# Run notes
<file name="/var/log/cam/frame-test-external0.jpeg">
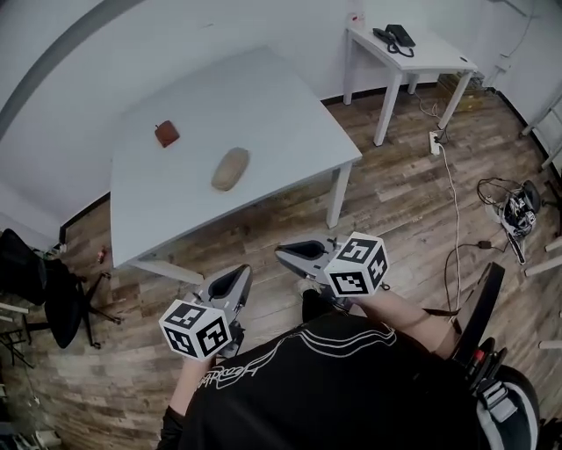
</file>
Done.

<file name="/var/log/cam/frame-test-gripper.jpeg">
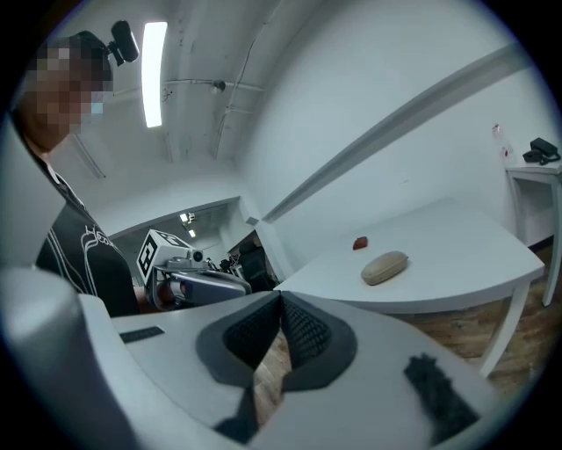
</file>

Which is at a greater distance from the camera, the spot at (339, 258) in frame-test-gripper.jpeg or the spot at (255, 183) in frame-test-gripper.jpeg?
The spot at (255, 183) in frame-test-gripper.jpeg.
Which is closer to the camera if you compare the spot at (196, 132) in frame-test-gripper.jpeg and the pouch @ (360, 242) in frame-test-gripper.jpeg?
The pouch @ (360, 242) in frame-test-gripper.jpeg.
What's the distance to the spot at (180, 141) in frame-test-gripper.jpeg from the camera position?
1.74 meters.
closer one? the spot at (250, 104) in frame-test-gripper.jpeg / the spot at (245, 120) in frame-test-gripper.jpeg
The spot at (250, 104) in frame-test-gripper.jpeg.
